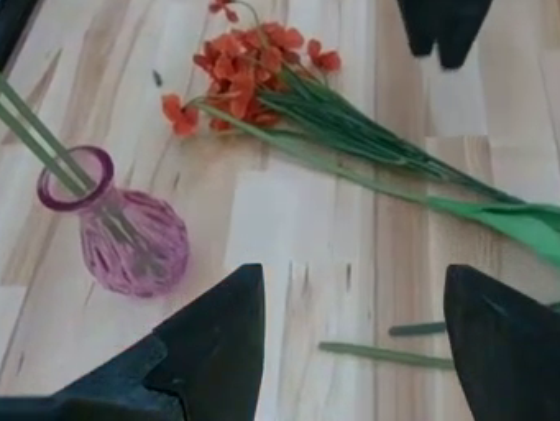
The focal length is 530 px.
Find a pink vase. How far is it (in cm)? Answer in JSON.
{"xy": [128, 234], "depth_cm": 28.6}
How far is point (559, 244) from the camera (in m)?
0.301
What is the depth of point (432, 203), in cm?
34.6
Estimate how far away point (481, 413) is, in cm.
8.9
